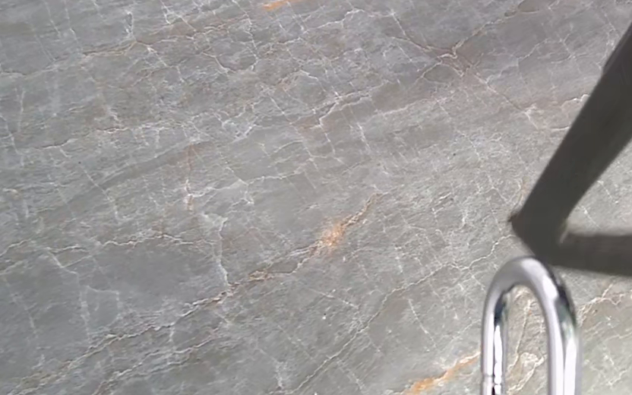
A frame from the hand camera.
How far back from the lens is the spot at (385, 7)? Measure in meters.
0.388 meters
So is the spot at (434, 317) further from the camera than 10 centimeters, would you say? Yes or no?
Yes
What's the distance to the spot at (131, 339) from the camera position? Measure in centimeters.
31.5 centimeters
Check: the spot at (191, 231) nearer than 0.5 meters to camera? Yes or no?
Yes
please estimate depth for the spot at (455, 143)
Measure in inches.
13.2 inches
